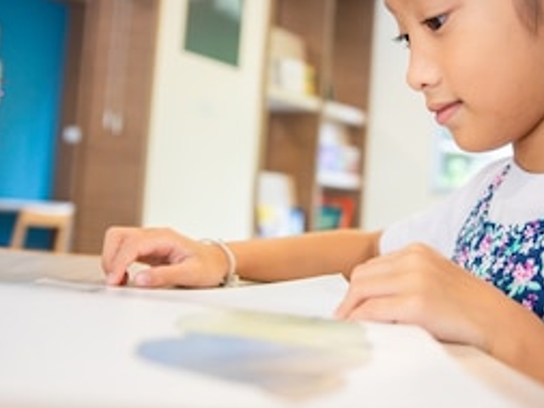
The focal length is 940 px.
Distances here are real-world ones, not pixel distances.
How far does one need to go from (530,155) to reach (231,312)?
0.59 meters

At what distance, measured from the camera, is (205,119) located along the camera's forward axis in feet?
15.1

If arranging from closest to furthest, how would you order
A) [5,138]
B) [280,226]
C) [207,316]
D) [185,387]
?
[185,387], [207,316], [280,226], [5,138]

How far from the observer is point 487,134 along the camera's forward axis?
0.91m

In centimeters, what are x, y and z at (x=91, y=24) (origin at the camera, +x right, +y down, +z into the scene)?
(-80, -81, 431)

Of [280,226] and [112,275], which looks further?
[280,226]

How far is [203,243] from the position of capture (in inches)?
37.6

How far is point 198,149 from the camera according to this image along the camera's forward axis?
4.60 m

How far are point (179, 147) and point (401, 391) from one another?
4.20 m

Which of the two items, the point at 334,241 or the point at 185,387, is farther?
the point at 334,241

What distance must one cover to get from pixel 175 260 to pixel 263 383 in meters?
0.59

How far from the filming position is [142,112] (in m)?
4.26

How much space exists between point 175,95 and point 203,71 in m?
0.25

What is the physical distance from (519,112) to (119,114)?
3536 mm

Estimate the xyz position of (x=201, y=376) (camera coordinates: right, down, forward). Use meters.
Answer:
(-0.02, 0.06, 0.32)

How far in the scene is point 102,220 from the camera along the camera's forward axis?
4344mm

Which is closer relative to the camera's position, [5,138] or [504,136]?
[504,136]

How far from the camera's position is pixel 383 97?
21.0ft

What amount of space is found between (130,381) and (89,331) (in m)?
0.09

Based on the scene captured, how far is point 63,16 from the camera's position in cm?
815

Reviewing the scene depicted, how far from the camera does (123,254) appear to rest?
0.84 m

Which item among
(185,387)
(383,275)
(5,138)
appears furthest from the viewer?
(5,138)

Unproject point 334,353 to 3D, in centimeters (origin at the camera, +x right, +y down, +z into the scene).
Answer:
(3, 6, 37)
